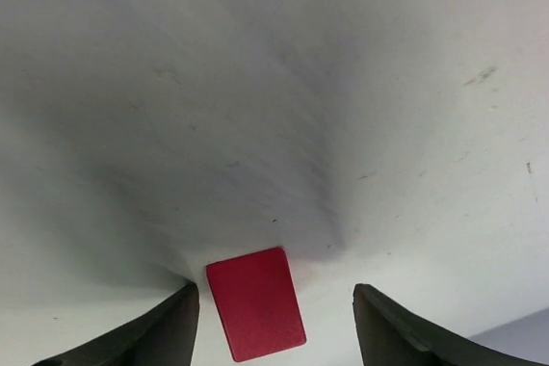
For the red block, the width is 28 mm.
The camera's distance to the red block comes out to 134 mm.
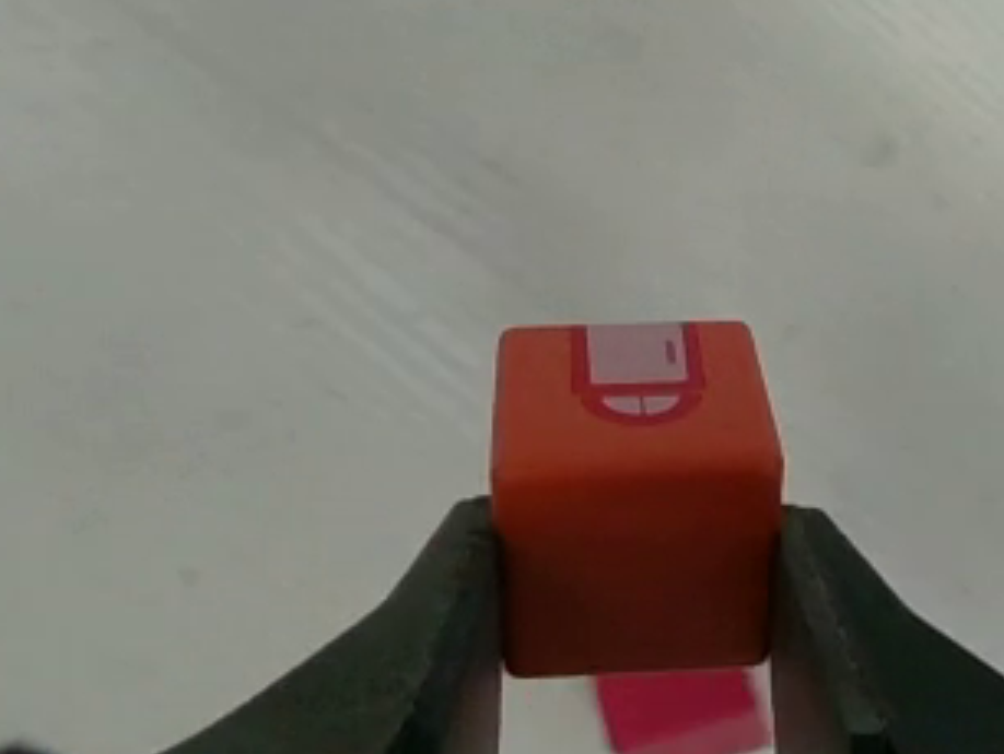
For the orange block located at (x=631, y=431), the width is 30 mm.
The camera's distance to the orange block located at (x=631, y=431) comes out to 138 mm.
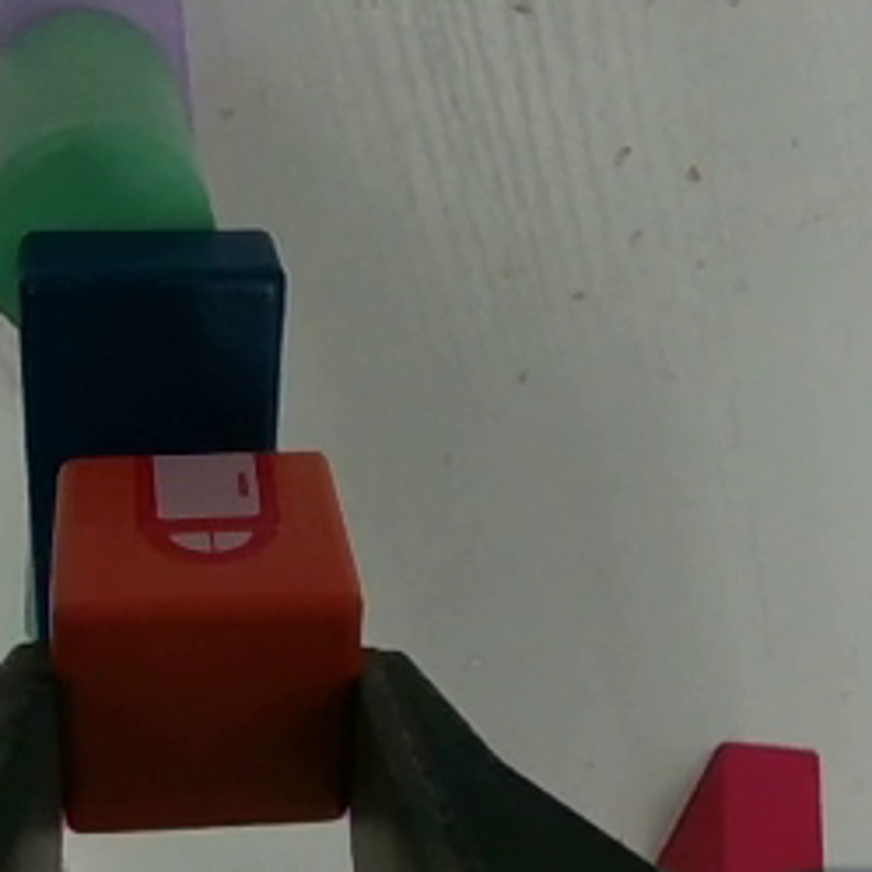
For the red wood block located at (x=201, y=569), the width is 30 mm.
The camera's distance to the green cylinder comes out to 161 mm.
